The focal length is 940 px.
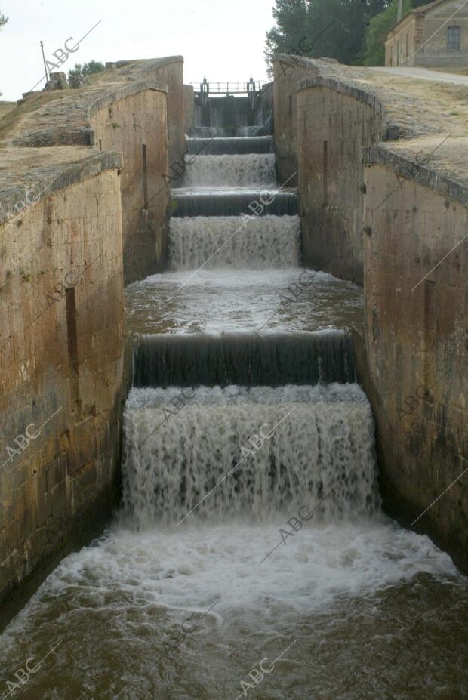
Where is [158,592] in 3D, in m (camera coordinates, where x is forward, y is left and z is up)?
(8.87, 0.71, -2.28)

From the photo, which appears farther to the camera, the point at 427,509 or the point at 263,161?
the point at 263,161

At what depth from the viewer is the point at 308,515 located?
34.6ft

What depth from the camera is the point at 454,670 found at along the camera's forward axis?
7652 mm

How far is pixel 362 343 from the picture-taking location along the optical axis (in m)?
11.5

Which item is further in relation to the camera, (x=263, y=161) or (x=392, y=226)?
(x=263, y=161)

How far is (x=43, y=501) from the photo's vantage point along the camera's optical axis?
905 cm

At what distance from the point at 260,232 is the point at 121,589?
9.67 meters

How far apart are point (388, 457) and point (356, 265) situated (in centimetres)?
576

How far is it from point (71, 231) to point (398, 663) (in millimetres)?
5334

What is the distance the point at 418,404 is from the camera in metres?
9.96

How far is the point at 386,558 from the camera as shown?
31.3ft

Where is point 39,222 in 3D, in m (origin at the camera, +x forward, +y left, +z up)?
(9.09, 1.87, 1.23)

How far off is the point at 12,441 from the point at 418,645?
3.92 metres

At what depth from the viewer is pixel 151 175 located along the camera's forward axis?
57.1ft

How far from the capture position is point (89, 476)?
33.3 feet

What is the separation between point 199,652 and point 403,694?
1.71 metres

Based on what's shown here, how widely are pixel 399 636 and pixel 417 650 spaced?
0.25 metres

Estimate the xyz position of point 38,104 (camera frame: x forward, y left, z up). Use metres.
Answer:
(17.94, 3.73, 4.67)

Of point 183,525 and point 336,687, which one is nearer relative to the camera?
point 336,687

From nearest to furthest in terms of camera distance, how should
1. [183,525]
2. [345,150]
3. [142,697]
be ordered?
1. [142,697]
2. [183,525]
3. [345,150]

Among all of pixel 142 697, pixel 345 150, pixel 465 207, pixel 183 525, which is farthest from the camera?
pixel 345 150

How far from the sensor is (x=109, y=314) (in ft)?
35.4
